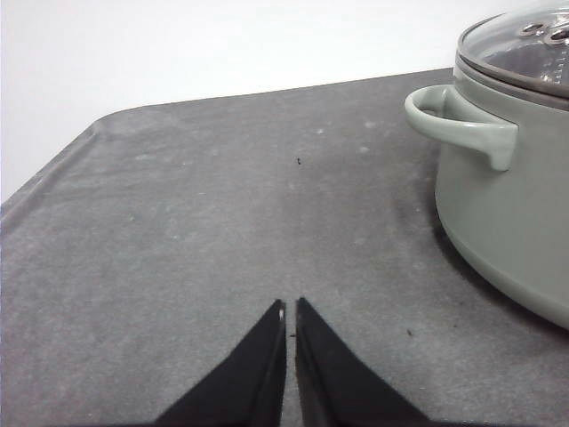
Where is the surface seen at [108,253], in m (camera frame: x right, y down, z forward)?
(-0.168, 0.037, 0.365)

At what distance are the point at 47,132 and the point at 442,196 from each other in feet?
2.431

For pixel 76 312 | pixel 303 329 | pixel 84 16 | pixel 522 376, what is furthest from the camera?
pixel 84 16

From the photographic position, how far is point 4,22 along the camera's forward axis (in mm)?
656

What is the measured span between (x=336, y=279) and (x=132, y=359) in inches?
5.88

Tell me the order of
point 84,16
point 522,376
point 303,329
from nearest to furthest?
1. point 303,329
2. point 522,376
3. point 84,16

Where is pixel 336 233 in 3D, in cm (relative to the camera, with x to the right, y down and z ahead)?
(3.5, 1.8, 35.0)

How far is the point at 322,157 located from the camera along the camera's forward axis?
47.5cm

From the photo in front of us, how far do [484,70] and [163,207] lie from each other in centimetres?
32.4

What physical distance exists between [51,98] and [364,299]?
2.327ft

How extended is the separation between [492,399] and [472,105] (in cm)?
15.7

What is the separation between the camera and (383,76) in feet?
2.328

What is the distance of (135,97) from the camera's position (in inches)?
28.60

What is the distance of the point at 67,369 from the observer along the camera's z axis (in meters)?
0.264

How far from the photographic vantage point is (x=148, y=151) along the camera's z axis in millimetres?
556

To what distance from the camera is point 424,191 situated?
15.25 inches

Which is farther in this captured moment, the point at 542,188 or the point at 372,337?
the point at 372,337

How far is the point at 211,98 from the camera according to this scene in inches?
28.79

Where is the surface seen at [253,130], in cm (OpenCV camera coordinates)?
(-6.0, -11.8, 57.8)

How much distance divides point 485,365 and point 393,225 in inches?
5.60

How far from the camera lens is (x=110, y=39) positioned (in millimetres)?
674

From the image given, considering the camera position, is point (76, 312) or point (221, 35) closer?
point (76, 312)

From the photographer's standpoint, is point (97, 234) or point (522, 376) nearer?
point (522, 376)
